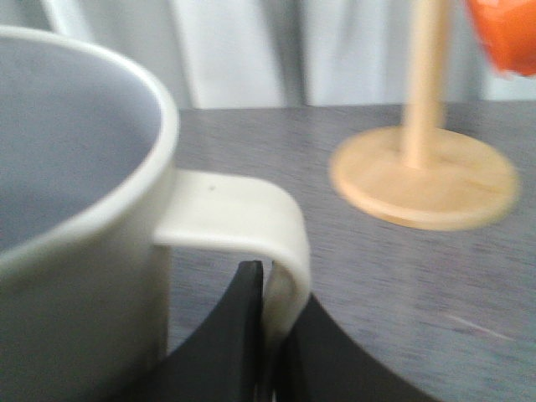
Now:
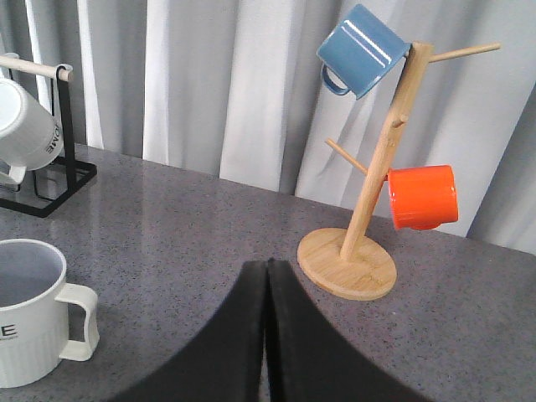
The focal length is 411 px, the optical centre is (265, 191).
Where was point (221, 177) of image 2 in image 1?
[199, 106]
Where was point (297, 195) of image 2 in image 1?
[312, 104]
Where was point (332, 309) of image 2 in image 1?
[423, 253]
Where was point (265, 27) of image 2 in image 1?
out of view
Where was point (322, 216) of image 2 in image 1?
[357, 121]
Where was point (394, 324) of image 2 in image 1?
out of view
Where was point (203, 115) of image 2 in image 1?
[148, 21]
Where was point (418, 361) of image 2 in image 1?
out of view
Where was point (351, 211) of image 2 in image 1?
[396, 103]
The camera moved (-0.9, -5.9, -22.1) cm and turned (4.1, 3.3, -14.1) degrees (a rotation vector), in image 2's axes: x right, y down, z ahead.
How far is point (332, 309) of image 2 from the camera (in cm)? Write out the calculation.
Same point in image 1: (423, 253)
Lens distortion: small
Corrected for the turn = (423, 253) rotated by (-4.1, -3.3, 14.1) degrees = (376, 316)
Shift in x = 376 - 332 = 44 px
Pixels from centre = 376 - 265 = 111 px
Depth = (focal length * move right - pixels from centre * move ahead) / shift = (411 * (-0.9) - 111 * (-22.1)) / 44 = (-369.9 - (-2453.1)) / 44 = 2083.2 / 44 = 47.3 cm
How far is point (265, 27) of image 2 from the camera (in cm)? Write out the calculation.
Same point in image 1: out of view, so can't triangulate
Estimated depth: about 56.3 cm
